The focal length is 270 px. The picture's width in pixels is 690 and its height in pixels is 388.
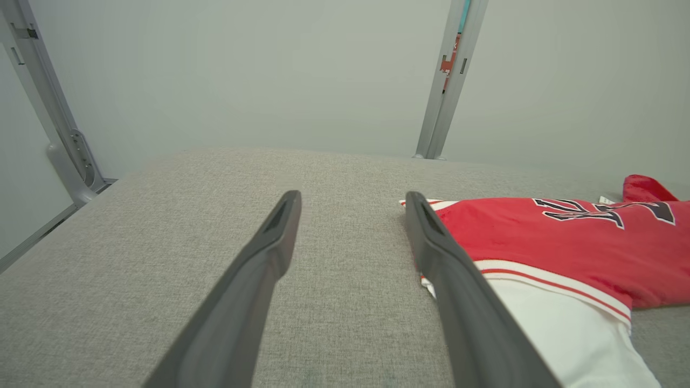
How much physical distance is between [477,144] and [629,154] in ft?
1.545

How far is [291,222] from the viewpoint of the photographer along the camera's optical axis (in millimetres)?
91

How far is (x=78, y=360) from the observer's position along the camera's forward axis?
15.3 cm

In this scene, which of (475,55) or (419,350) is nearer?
(419,350)

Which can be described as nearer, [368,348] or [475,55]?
[368,348]

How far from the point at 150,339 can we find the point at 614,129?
1.060 m

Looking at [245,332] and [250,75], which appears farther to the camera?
[250,75]

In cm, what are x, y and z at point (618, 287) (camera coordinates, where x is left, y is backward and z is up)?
(-21.1, -19.2, -7.8)

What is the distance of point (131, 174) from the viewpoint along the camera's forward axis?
0.359 meters

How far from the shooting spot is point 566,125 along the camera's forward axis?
0.696 m

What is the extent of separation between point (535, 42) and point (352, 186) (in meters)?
0.608

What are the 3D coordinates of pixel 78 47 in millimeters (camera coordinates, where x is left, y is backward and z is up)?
(643, -596, 337)

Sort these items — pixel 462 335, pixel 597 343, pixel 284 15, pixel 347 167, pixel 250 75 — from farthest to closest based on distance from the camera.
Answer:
1. pixel 250 75
2. pixel 284 15
3. pixel 347 167
4. pixel 597 343
5. pixel 462 335

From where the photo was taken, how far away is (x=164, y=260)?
219mm

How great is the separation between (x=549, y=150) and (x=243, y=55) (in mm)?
854

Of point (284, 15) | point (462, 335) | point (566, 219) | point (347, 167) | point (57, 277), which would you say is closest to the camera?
point (462, 335)

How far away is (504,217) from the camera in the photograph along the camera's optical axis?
247 mm

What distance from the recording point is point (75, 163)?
2.376 feet

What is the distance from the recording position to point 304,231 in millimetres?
254

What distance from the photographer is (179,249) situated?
22.9 cm

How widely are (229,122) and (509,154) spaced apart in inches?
30.86

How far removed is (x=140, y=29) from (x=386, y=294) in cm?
77.0

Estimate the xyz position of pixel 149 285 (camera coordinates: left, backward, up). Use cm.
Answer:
(15.2, -19.9, -7.7)
